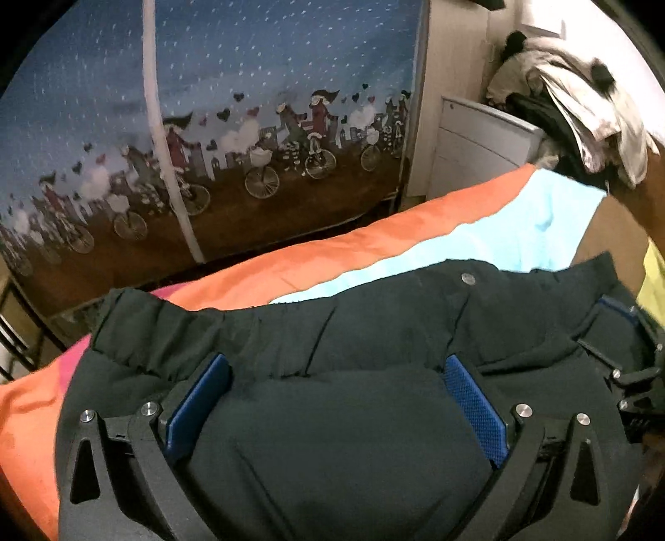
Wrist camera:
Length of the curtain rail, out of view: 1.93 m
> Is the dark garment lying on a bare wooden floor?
No, it's lying on a brightly coloured striped cloth.
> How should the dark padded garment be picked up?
Grip a fold of the fabric firmly and lift it slowly so it doesn't snag.
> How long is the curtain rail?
1.93 m
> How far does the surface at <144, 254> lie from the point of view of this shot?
About 0.546 m.
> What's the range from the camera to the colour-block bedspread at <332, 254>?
About 0.286 m.
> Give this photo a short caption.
Dark padded garment on a colourful striped cover
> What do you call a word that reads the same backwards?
A palindrome
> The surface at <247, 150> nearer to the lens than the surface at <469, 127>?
Yes.
